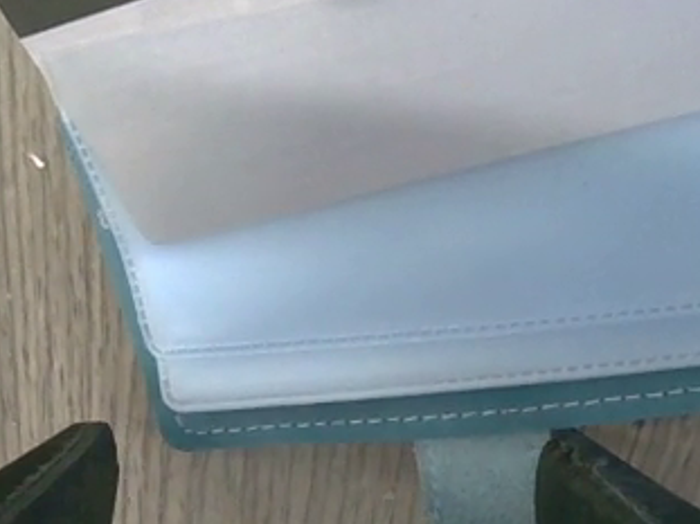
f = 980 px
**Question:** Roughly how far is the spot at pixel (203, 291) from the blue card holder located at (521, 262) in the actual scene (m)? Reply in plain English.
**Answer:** Roughly 0.045 meters.

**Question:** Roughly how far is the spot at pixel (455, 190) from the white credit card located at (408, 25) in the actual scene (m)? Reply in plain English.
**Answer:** Roughly 0.023 meters.

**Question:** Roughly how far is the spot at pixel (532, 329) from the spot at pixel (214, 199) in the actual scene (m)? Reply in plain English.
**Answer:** Roughly 0.046 meters.

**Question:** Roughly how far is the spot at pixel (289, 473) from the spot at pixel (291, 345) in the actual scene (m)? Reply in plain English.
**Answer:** Roughly 0.033 meters.

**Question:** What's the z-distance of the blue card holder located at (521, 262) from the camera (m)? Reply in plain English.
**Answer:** It's roughly 0.129 meters from the lens.

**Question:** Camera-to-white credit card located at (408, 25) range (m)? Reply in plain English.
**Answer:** 0.115 meters or so.

